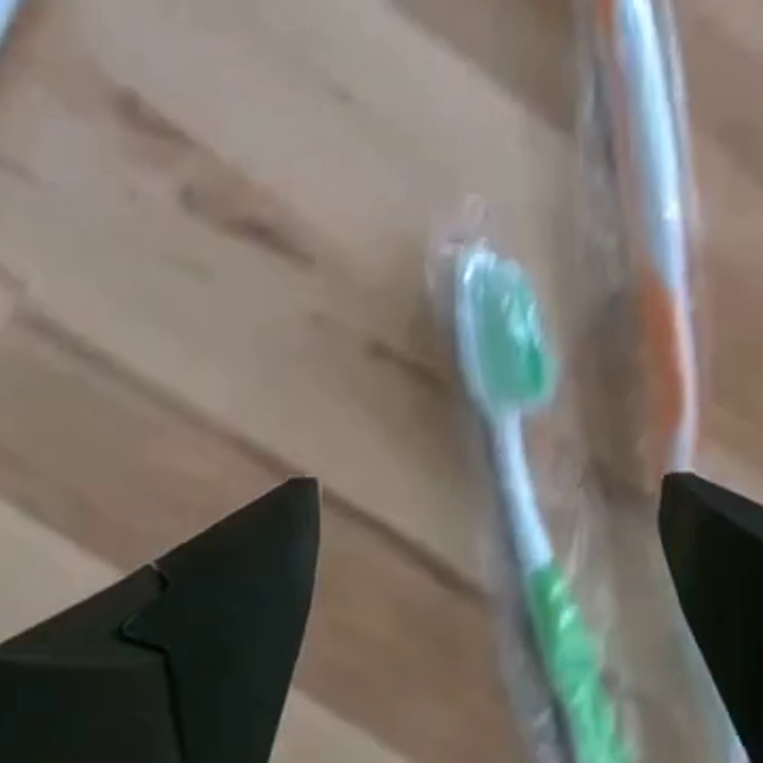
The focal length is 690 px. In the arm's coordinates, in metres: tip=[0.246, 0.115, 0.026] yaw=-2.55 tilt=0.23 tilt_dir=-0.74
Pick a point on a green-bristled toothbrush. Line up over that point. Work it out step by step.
Green-bristled toothbrush: at (505, 359)
Spot straight below the gripper: (498, 446)
Error right in the picture: about 0.001 m
Error up in the picture: about 0.019 m
Picture right, in the arm's axes = (cos(yaw), sin(yaw)) = (cos(-2.55), sin(-2.55)) = (-0.830, -0.558)
Picture up, in the arm's axes = (-sin(yaw), cos(yaw)) = (0.558, -0.830)
Move = error right * picture right + error up * picture up = 0.001 * (-0.830, -0.558) + 0.019 * (0.558, -0.830) = (0.010, -0.016) m
Target = tip + move = (0.246, 0.115) + (0.010, -0.016) = (0.256, 0.099) m
Length of the move = sqrt(0.010^2 + (-0.016)^2) = 0.019 m
Already lined up (within 0.02 m)? 0.019 < 0.02, so yes
